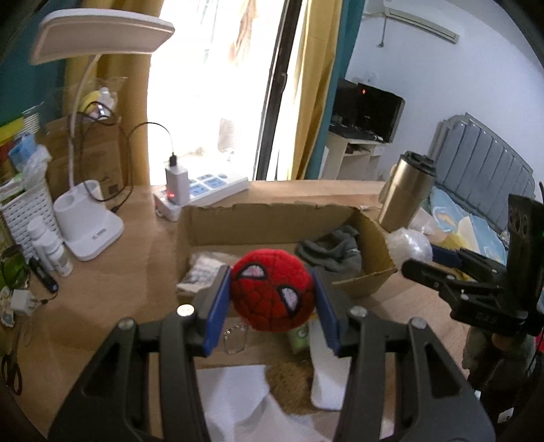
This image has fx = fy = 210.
the point at (133, 203) camera distance: 33cm
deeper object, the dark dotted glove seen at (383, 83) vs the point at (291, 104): No dark dotted glove in view
the open cardboard box seen at (272, 221) depth from viewpoint: 29cm
